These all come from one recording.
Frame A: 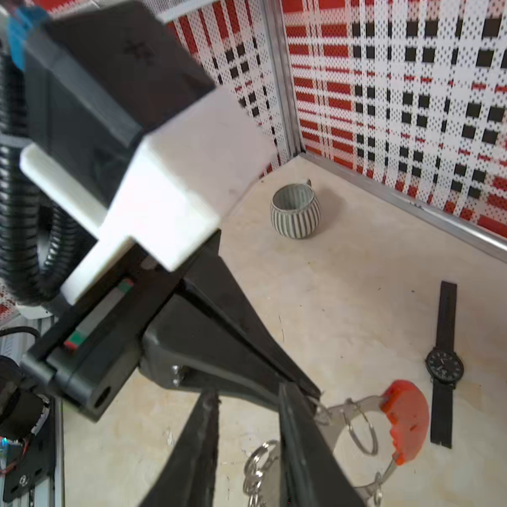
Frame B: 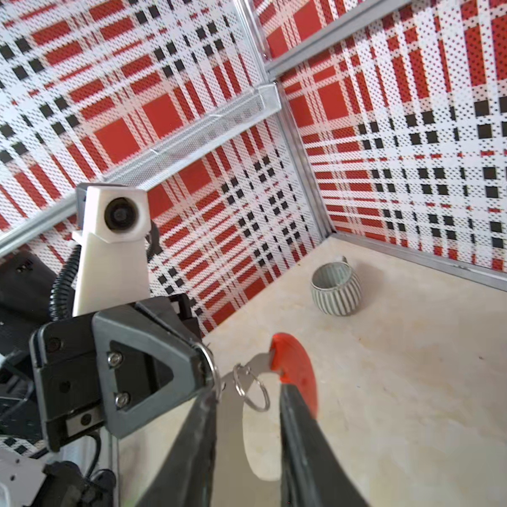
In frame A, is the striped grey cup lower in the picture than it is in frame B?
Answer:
No
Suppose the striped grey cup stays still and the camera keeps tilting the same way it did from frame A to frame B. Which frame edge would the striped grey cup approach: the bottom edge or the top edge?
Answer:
The bottom edge
